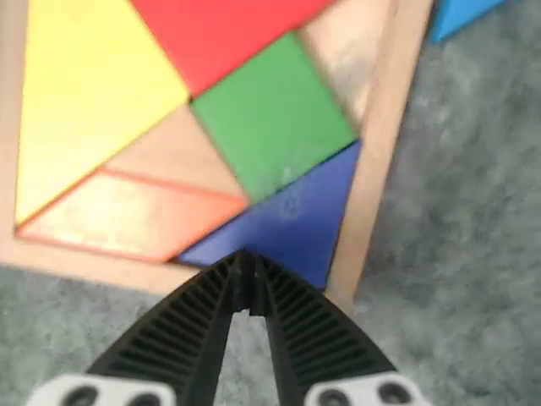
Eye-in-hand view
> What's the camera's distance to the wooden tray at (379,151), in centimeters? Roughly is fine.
11
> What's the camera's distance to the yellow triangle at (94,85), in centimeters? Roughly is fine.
11
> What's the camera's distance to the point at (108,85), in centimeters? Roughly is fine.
11
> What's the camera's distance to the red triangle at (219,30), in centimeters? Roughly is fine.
11
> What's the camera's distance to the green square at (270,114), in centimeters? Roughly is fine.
11
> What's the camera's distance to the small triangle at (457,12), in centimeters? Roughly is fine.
11
